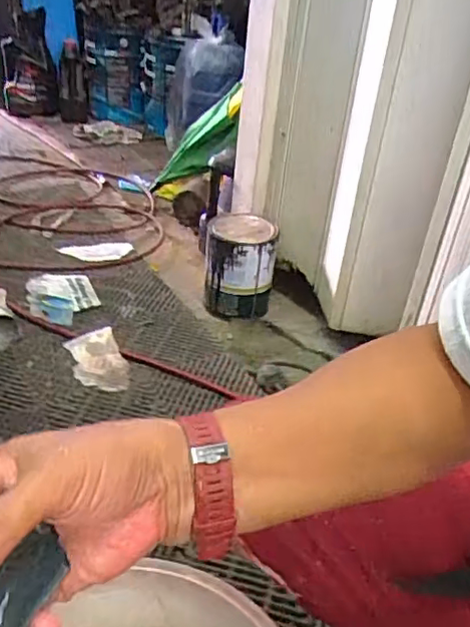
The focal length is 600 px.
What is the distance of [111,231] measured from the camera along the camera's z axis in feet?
5.547

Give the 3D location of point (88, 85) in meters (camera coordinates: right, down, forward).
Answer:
(-0.589, -0.914, 2.457)

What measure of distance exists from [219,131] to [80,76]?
996 mm

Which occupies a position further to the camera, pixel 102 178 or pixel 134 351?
pixel 102 178

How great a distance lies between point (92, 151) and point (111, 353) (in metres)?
1.271

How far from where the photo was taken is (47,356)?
1.196 metres

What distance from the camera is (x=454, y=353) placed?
36.3 centimetres

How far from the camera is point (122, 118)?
2.488 meters

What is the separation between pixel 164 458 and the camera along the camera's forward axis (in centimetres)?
30.9

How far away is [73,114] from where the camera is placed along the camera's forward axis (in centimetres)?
247.3

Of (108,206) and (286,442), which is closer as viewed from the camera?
(286,442)

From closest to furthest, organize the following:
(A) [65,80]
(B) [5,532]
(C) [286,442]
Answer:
(B) [5,532]
(C) [286,442]
(A) [65,80]

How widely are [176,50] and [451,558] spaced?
7.385 feet

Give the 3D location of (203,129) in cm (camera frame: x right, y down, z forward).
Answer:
(-9.1, -53.9, 178.8)

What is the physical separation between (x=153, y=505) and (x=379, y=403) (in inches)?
5.84

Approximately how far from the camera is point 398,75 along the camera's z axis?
3.329 feet

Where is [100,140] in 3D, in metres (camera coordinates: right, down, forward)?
(-0.520, -0.666, 2.353)

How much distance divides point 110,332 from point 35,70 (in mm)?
1701

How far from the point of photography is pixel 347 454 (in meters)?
0.352

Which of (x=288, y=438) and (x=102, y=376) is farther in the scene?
(x=102, y=376)

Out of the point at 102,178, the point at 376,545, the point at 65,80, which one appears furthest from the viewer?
the point at 65,80

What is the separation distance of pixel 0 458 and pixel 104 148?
2152 millimetres

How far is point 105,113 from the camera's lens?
248.0cm
